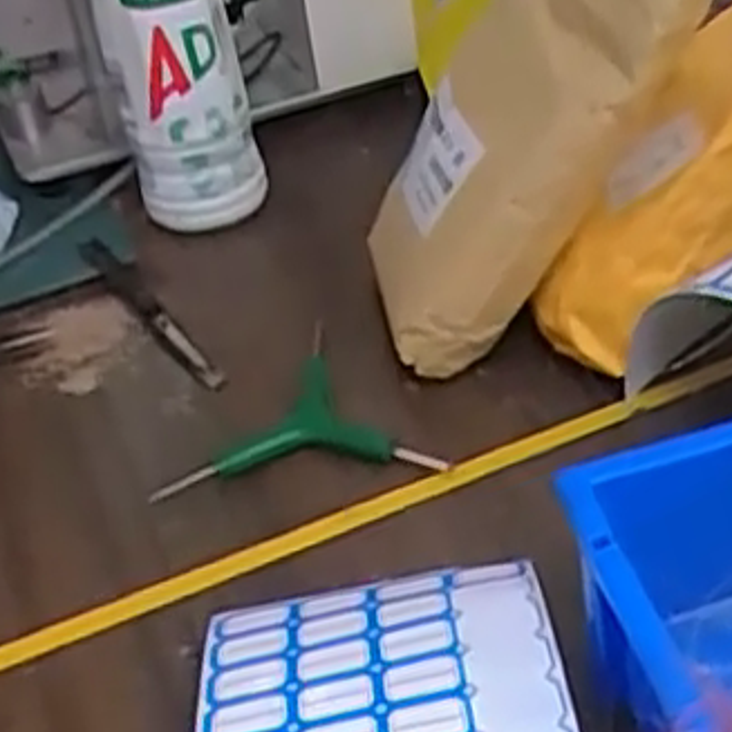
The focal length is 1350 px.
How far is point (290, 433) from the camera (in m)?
0.604
